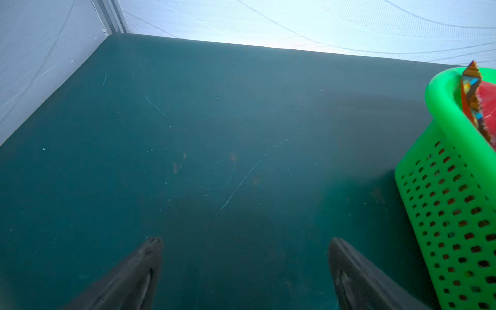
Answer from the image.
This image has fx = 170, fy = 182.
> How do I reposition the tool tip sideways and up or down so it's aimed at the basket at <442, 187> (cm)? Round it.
right 15 centimetres; up 1 centimetre
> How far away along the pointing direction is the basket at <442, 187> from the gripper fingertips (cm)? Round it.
about 4 centimetres
